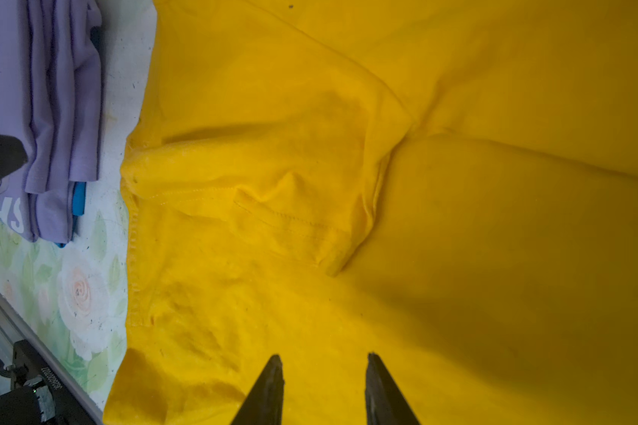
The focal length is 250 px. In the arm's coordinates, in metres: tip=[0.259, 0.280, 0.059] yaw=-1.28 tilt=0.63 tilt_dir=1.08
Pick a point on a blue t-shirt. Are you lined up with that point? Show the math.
Blue t-shirt: at (79, 197)
Spot straight below the gripper: (359, 322)
Error right in the image ≈ -0.294 m
Error up in the image ≈ 0.070 m
Image right, in the arm's axes = (cos(yaw), sin(yaw)) = (cos(-1.28), sin(-1.28)) = (0.287, -0.958)
Image up, in the arm's axes = (-sin(yaw), cos(yaw)) = (0.958, 0.287)
Move = error right × image right + error up × image up = -0.294 × (0.287, -0.958) + 0.070 × (0.958, 0.287) = (-0.017, 0.302) m
Goal = tip + move = (0.259, 0.280) + (-0.017, 0.302) = (0.242, 0.582) m
Distance to move = √((-0.017)² + 0.302²) = 0.302 m
Lined up (within 0.02 m)? 0.302 ≥ 0.02, so no
